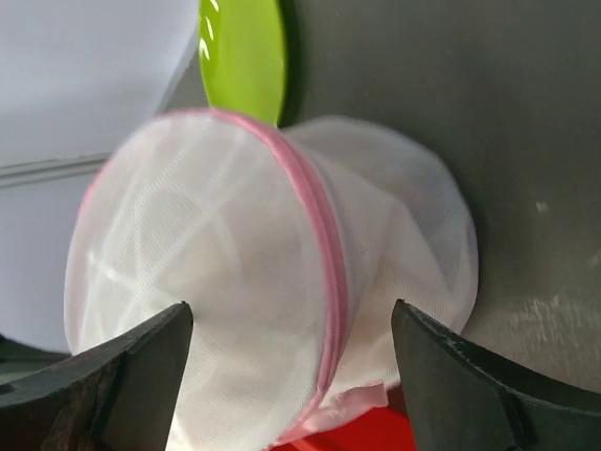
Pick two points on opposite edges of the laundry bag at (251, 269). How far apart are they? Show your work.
Actual size ≈ 20.8 cm
Endpoints: (66, 336), (460, 196)
Apparent size = √((460 - 66)² + (336 - 196)²) = 418 px
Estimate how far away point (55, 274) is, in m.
0.813
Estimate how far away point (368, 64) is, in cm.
23.2
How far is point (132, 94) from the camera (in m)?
0.592
